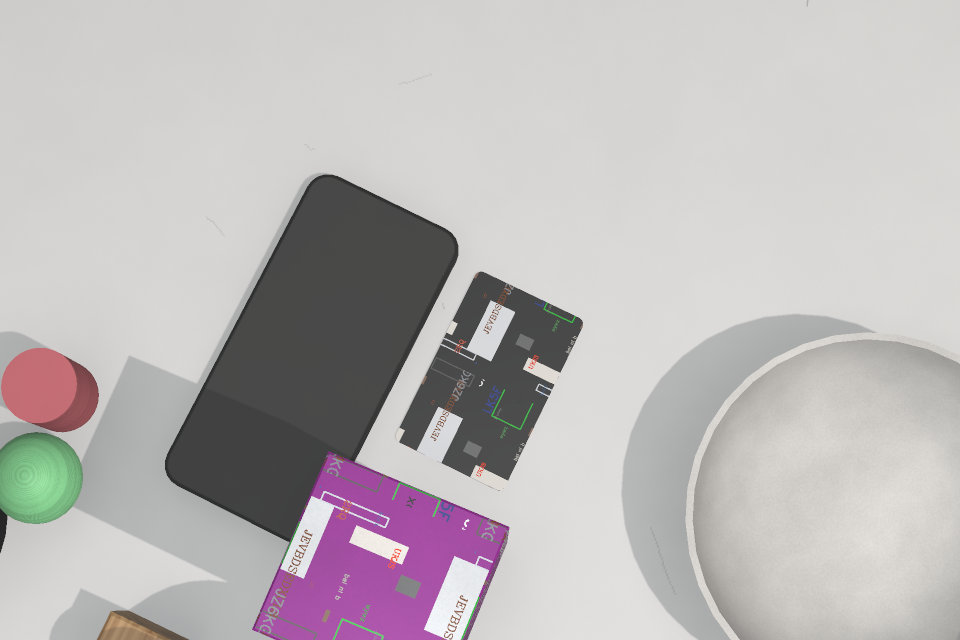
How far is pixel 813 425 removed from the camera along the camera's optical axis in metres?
0.788

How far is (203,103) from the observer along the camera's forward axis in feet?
2.694

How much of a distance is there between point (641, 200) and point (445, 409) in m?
0.131

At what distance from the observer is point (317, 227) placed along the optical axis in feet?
2.635

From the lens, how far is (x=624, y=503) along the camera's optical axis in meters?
0.791

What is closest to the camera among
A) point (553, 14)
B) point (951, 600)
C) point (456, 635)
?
point (456, 635)

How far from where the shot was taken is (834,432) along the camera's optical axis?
0.790m

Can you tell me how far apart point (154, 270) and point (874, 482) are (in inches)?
13.25

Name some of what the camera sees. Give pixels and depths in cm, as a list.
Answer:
- ball (38, 478): 75.6 cm
- phone (311, 353): 79.4 cm

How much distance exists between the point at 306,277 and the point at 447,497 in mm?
117

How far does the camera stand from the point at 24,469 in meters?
0.756

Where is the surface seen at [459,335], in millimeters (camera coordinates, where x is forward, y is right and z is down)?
(802, -9, 7)

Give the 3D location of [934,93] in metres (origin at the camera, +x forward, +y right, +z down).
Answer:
(0.818, 0.209, -0.104)

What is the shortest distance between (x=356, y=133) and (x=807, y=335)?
0.737 ft

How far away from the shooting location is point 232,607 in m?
0.786

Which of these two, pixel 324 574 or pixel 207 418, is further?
pixel 207 418

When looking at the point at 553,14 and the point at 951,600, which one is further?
the point at 553,14

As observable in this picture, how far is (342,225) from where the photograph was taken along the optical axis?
0.803 metres
